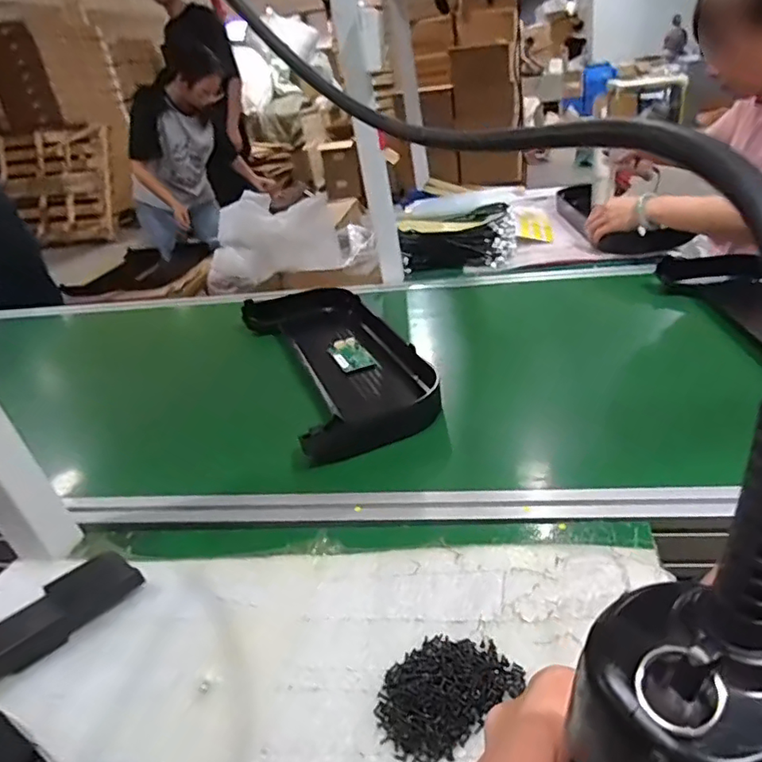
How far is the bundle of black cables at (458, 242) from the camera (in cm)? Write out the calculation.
Opposite edges: (400, 251), (516, 231)
Real size ≈ 24.6 cm
Apparent size = √((516 − 400)² + (251 − 231)²) = 118 px
Focal length ≈ 550 px
Distance from the camera = focal length × real size / apparent size = 550 × 24.6 / 118 = 114.7 cm
